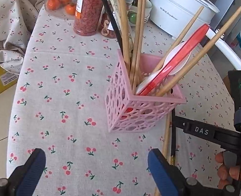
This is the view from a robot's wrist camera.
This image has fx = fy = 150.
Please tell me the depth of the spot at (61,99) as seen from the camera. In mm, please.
232 millimetres
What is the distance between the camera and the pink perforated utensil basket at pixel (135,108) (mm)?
175 millimetres
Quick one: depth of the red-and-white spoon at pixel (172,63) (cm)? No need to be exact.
18 centimetres
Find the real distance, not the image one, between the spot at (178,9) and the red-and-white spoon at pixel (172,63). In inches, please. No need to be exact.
13 inches
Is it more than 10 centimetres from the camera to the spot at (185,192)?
No
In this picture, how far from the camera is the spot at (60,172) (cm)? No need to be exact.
17 centimetres
